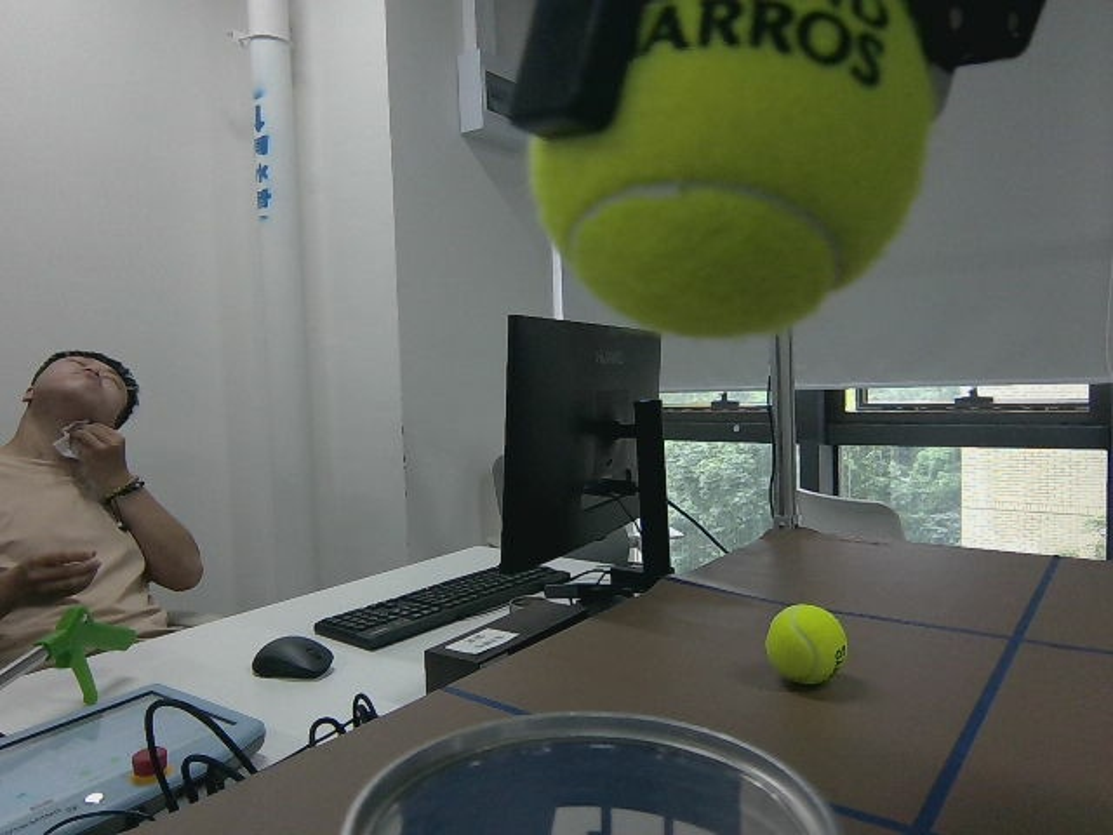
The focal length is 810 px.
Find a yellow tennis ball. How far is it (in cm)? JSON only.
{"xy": [806, 642], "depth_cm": 68.3}
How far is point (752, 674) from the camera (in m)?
0.723
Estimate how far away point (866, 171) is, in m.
0.104
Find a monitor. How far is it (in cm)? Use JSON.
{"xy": [585, 442], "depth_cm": 112.7}
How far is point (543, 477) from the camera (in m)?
1.028
